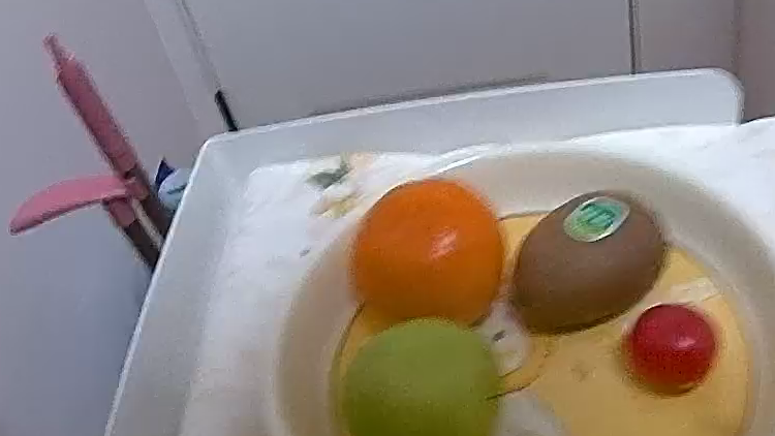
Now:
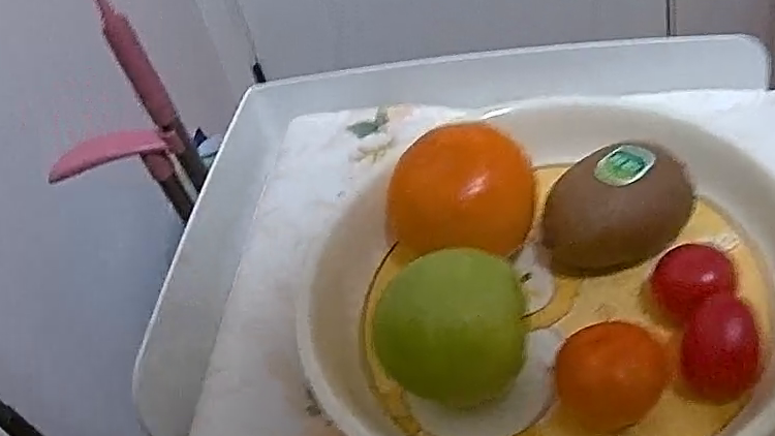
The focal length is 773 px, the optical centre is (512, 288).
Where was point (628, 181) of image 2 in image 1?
[599, 236]
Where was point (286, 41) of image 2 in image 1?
[249, 69]
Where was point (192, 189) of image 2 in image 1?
[156, 235]
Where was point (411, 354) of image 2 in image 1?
[384, 431]
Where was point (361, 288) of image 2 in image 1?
[329, 353]
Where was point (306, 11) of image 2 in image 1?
[266, 38]
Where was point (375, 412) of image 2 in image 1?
out of view
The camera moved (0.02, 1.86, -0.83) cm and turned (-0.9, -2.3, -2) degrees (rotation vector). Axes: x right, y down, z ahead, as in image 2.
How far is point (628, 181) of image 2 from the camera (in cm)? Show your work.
In image 1: (599, 236)
Lens distortion: small
Corrected for the turn = (599, 236) rotated by (0.9, 2.3, 2) degrees = (633, 227)
Parallax in y = 227 − 181 = 46 px
Pixels from centre = 227 − 288 = -61 px
Depth = (focal length × move down − pixels from centre × move ahead) ÷ parallax = (773 × 1.86 − (-61) × (-0.83)) ÷ 46 = (1437.78 − 50.63) ÷ 46 = 1387.15 ÷ 46 = 30.2 cm
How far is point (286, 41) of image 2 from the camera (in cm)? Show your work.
In image 1: (249, 69)
Lens distortion: too large to triangulate
Depth ≈ 130.6 cm
